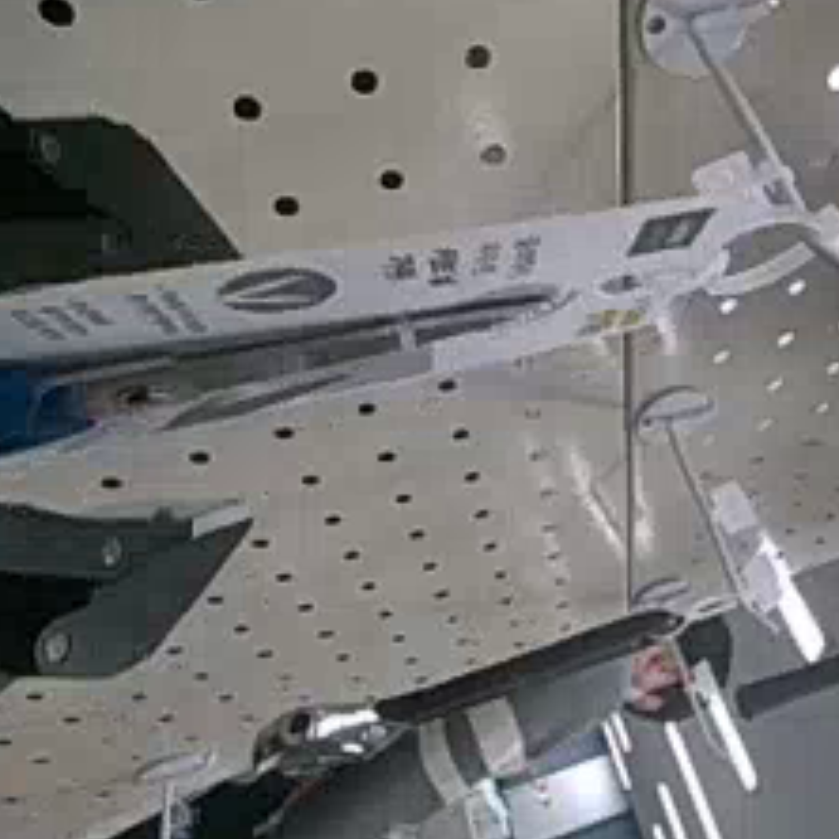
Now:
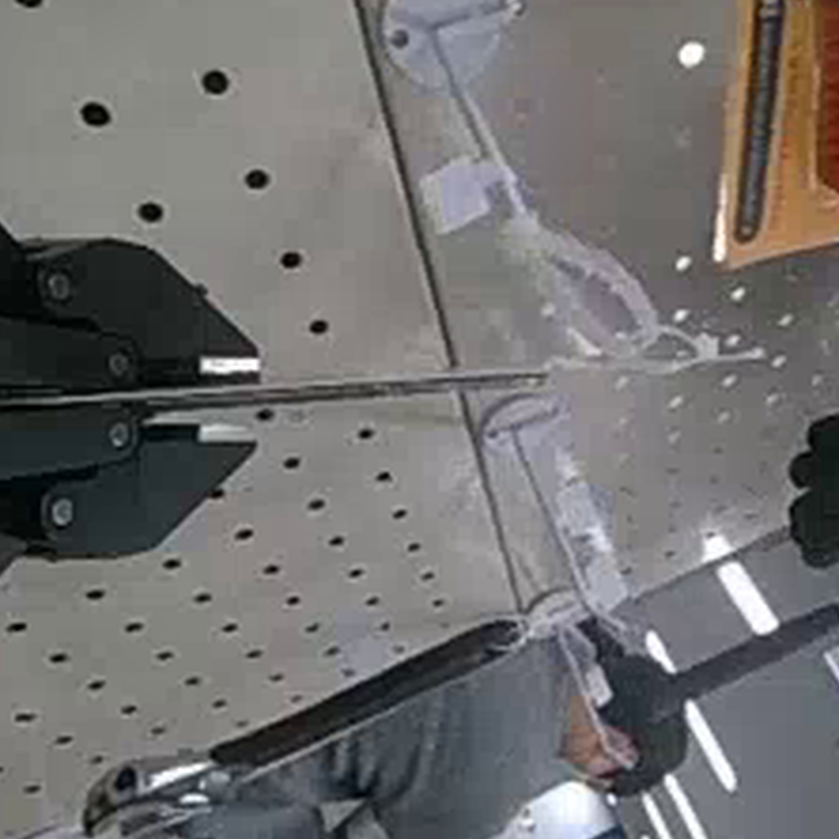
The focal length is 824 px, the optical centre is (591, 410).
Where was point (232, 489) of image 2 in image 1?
[402, 454]
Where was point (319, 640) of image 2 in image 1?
[444, 607]
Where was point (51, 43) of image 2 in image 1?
[343, 13]
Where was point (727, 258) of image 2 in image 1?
out of view
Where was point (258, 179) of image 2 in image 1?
[497, 155]
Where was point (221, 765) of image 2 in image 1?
[381, 719]
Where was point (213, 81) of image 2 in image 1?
[475, 54]
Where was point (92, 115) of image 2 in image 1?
[361, 84]
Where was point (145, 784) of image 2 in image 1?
[314, 730]
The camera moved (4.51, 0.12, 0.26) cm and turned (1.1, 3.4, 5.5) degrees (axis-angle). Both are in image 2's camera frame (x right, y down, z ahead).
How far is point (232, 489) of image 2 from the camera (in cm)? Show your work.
Match in image 1: (402, 454)
Lens distortion: small
Corrected for the turn = (402, 454) rotated by (-1.1, -3.4, -5.5) degrees = (355, 491)
Parallax in x = 355 - 232 = 123 px
Pixels from centre = 355 - 591 = -236 px
Depth = (focal length * move right - pixels from centre * move ahead) / parallax = (824 * 4.51 - (-236) * 0.26) / 123 = (3716.24 - (-61.36)) / 123 = 3777.6 / 123 = 30.7 cm
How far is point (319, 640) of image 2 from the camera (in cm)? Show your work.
Match in image 1: (444, 607)
Lens distortion: small
Corrected for the turn = (444, 607) rotated by (-1.1, -3.4, -5.5) degrees = (413, 642)
Parallax in x = 413 - 319 = 94 px
Pixels from centre = 413 - 591 = -178 px
Depth = (focal length * move right - pixels from centre * move ahead) / parallax = (824 * 4.51 - (-178) * 0.26) / 94 = (3716.24 - (-46.28)) / 94 = 3762.52 / 94 = 40.0 cm
